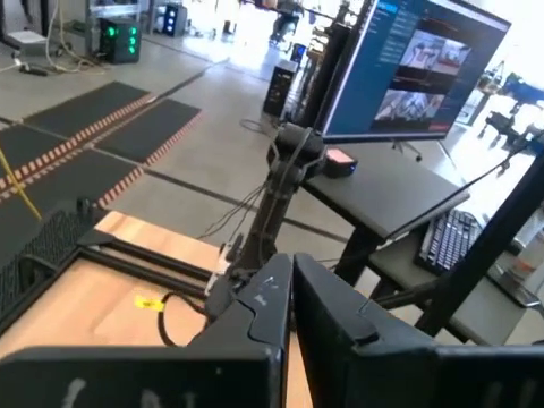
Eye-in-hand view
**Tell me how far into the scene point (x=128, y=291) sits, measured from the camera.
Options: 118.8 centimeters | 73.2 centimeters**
73.2 centimeters

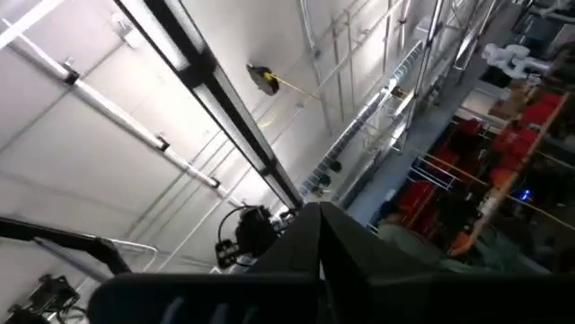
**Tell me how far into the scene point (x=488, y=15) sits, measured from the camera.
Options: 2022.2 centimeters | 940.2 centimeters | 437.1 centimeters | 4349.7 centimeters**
437.1 centimeters

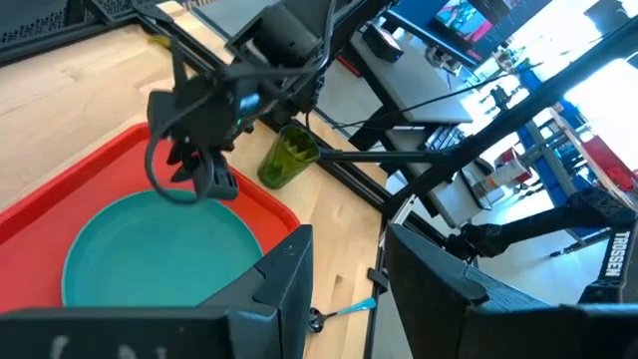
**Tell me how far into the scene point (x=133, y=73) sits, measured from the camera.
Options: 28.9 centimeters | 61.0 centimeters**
61.0 centimeters

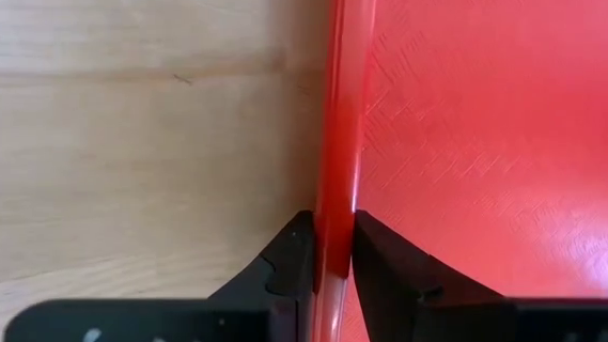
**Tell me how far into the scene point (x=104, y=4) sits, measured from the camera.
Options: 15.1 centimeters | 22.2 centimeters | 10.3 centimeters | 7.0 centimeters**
7.0 centimeters

